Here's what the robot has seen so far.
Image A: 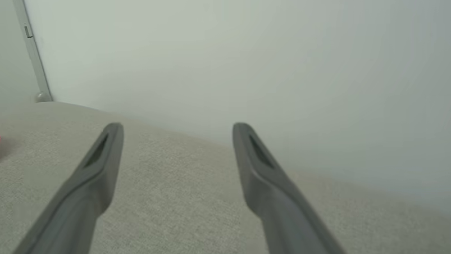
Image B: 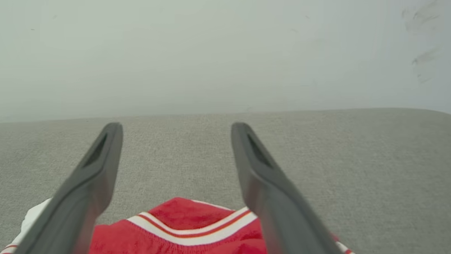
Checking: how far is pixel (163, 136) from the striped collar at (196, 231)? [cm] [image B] Roughly 20.8 cm
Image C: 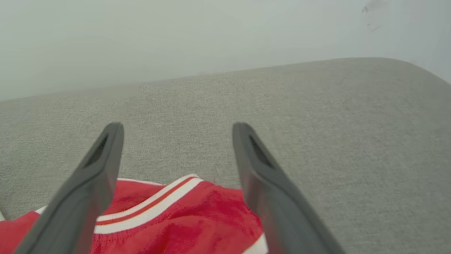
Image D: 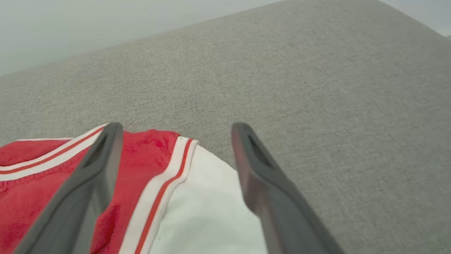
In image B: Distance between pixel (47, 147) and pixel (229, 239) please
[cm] Roughly 34.7 cm
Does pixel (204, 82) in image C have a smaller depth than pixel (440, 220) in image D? Nope
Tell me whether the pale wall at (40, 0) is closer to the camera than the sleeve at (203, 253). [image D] Nope
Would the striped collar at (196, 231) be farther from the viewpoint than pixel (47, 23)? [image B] Nope
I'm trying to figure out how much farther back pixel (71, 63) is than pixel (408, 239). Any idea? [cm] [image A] Roughly 45.4 cm
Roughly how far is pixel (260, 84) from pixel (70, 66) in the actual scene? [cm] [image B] Roughly 46.8 cm
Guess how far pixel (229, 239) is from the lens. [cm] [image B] Roughly 24.6 cm
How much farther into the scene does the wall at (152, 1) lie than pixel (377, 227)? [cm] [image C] Roughly 28.4 cm
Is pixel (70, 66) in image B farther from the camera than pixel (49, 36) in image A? Nope
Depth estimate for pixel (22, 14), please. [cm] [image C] Roughly 48.3 cm
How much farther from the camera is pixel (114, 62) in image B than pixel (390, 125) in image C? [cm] 30.4 cm
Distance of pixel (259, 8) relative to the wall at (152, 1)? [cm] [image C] Roughly 21.0 cm
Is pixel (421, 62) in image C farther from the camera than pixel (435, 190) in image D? Yep
